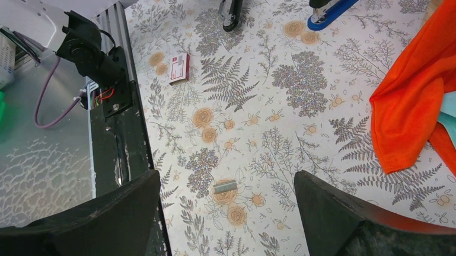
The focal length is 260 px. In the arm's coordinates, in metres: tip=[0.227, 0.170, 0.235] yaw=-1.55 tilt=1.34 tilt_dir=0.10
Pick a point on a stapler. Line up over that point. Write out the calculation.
Stapler: pixel (232, 12)
Spot straight below the gripper: (285, 228)
Error right in the image ≈ -0.056 m
Error up in the image ≈ 0.405 m
Image right, in the arm's axes = (cos(yaw), sin(yaw)) = (cos(-1.55), sin(-1.55)) = (0.021, -1.000)
Image up, in the arm's axes = (-sin(yaw), cos(yaw)) = (1.000, 0.021)
Move = error right · image right + error up · image up = -0.056 · (0.021, -1.000) + 0.405 · (1.000, 0.021) = (0.404, 0.065) m
New position = tip + move = (0.227, 0.170) + (0.404, 0.065) = (0.631, 0.235) m
Distance to move = √(0.404² + 0.065²) = 0.409 m
Lined up already (within 0.02 m)? 0.409 ≥ 0.02, so no
